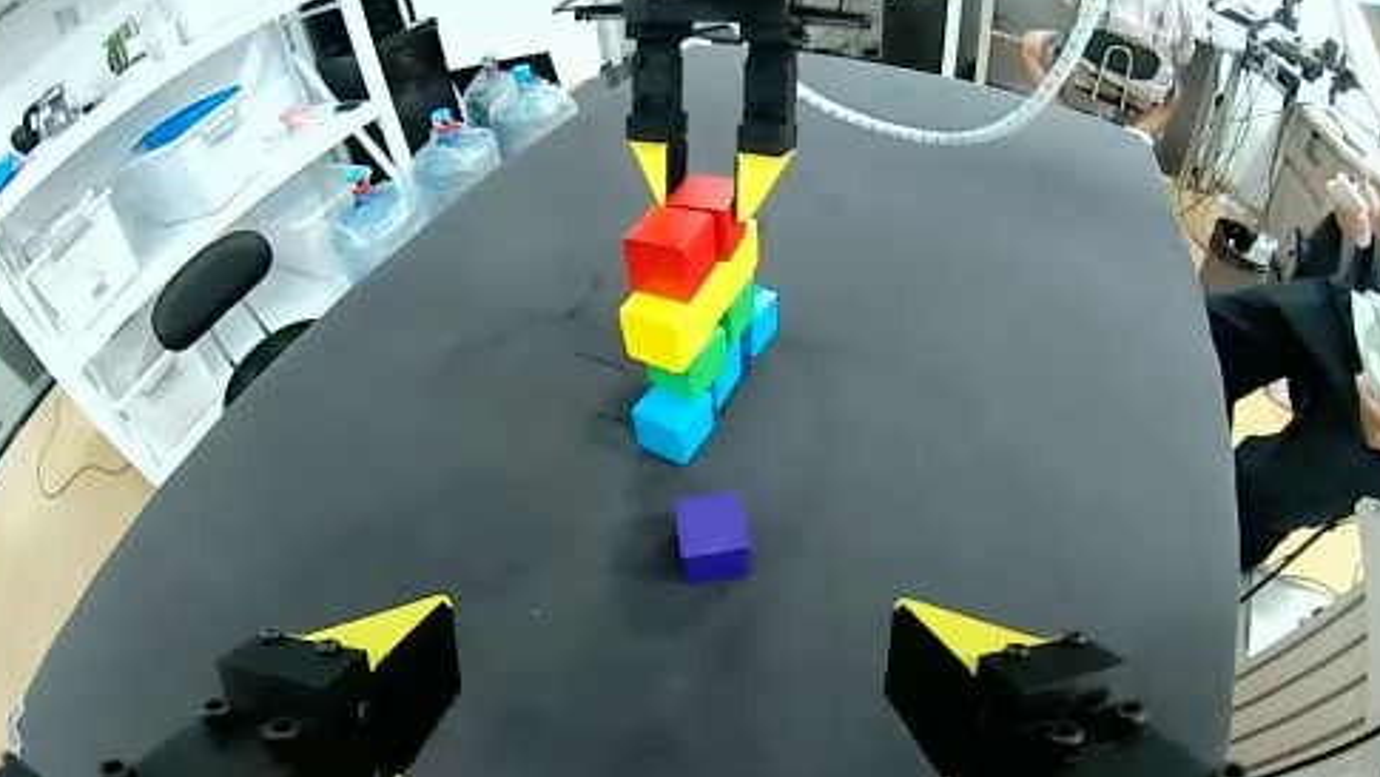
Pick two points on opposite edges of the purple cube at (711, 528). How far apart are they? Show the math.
True size: about 3.8 cm
Opposite edges: (708, 497), (718, 579)
Size in the image = sqrt((718 - 708)^2 + (579 - 497)^2) = 83 px
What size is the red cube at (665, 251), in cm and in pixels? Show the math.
True size: about 4.2 cm
Opposite edges: (623, 244), (715, 261)
Size in the image = sqrt((715 - 623)^2 + (261 - 244)^2) = 94 px
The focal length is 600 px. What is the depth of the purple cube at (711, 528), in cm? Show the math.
Depth = focal length * true size / size in the image = 600 * 3.8 / 83 = 27.5 cm
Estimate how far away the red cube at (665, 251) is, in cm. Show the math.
Depth = focal length * true size / size in the image = 600 * 4.2 / 94 = 26.8 cm
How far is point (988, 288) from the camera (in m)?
0.38
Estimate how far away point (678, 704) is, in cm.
23.2
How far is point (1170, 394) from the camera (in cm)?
30.2
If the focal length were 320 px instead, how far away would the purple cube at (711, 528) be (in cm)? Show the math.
Depth = focal length * true size / size in the image = 320 * 3.8 / 83 = 14.7 cm
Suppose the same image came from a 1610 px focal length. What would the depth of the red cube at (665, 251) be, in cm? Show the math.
Depth = focal length * true size / size in the image = 1610 * 4.2 / 94 = 71.9 cm
